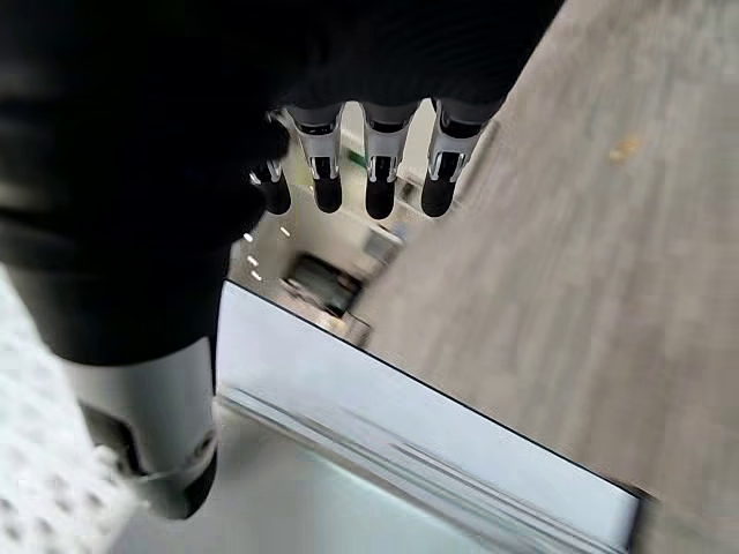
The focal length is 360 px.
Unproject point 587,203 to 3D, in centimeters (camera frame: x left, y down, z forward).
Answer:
(-72.1, -27.4, 111.7)

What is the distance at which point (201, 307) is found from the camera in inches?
2.67

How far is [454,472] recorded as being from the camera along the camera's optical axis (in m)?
0.18

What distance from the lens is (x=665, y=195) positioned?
873 mm

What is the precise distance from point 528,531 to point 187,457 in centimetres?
17.6

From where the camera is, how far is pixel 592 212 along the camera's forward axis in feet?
3.52

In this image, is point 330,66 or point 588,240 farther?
point 588,240

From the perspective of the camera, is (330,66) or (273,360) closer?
(330,66)

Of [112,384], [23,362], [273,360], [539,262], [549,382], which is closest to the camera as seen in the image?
[112,384]

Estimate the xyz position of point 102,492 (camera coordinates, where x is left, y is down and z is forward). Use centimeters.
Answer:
(10.4, 8.3, 15.2)

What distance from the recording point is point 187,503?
0.10 m

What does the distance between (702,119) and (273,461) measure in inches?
48.90

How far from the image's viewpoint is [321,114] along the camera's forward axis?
164 mm

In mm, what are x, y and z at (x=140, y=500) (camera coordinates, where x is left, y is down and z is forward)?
(51, 51, 89)

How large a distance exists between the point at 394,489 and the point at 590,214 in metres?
1.19

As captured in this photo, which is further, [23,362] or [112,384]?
[23,362]

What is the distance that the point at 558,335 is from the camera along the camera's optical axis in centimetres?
95.3

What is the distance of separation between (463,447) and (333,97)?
7.11 inches

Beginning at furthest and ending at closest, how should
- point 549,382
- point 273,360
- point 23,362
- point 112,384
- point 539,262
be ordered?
point 539,262 → point 549,382 → point 273,360 → point 23,362 → point 112,384

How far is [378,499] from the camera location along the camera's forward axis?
17.2 cm

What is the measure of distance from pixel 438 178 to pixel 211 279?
140mm

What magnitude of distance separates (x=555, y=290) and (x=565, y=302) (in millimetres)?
66

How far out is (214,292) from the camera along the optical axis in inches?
2.76
